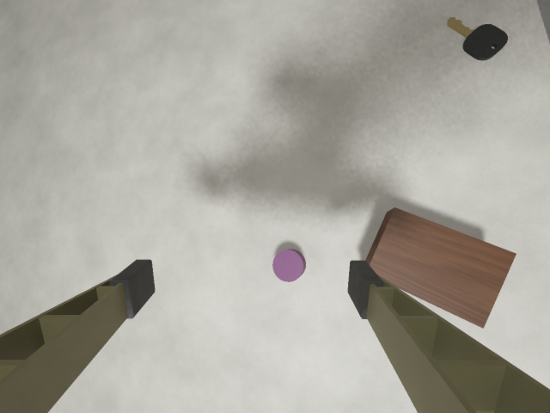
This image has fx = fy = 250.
**How far off is the block at 440,265 from whoever took this picture (inches)? Leave out the unit.**
6.4

**Of the spot at pixel 196,249 and the spot at pixel 377,260, which one is farther from the camera?**
spot at pixel 196,249

**what depth is the key at 479,39 at
[inches] Leave out the unit.**
7.9

**Give me the range from the camera to the spot at pixel 406,29. [inches] Leave out the unit.**
8.7

**From where this photo was taken, how far away is the cap at 289,265 (inches)? Leave out the unit.**
8.3

**please estimate depth for the spot at pixel 229,412
[inches] Leave out the unit.**
8.9

**Estimate depth: the spot at pixel 417,6. [inches] Leave out the unit.**
8.7

